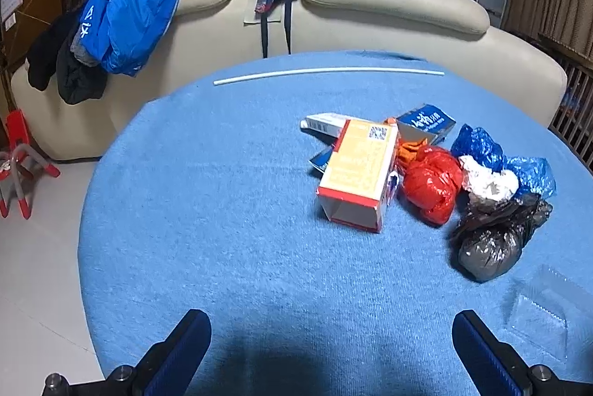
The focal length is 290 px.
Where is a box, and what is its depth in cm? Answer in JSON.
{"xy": [354, 185], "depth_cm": 21.1}
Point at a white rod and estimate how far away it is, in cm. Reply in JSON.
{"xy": [318, 69], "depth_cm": 52.1}
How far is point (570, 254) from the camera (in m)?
0.250
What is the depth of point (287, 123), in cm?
36.2
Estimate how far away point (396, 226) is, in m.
0.253
